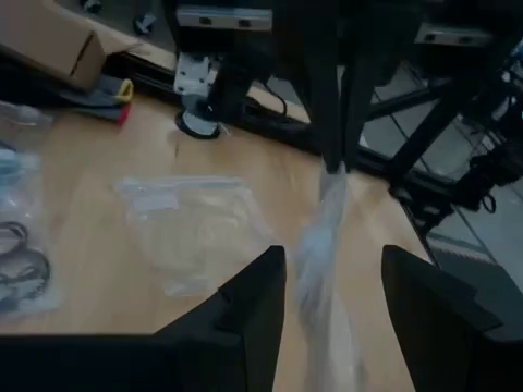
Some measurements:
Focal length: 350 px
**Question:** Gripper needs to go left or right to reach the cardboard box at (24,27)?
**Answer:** left

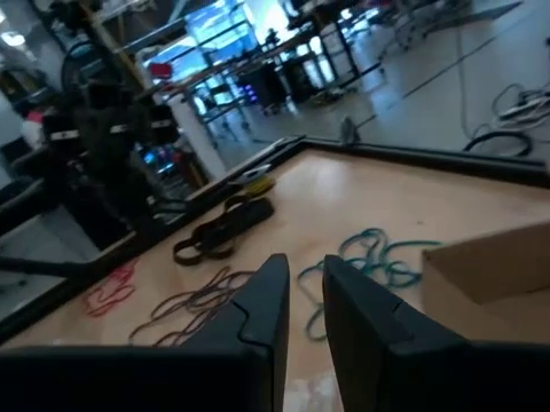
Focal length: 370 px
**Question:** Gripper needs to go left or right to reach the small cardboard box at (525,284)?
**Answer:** right

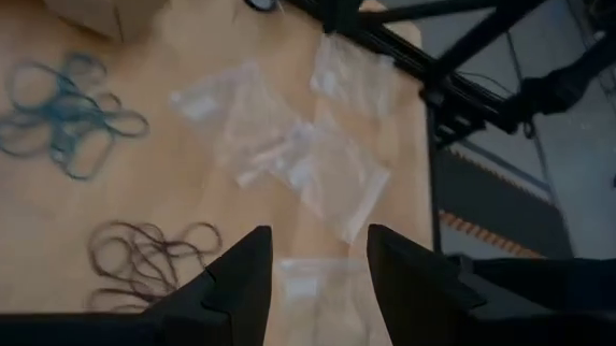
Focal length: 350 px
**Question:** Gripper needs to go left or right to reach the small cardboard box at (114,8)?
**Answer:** left

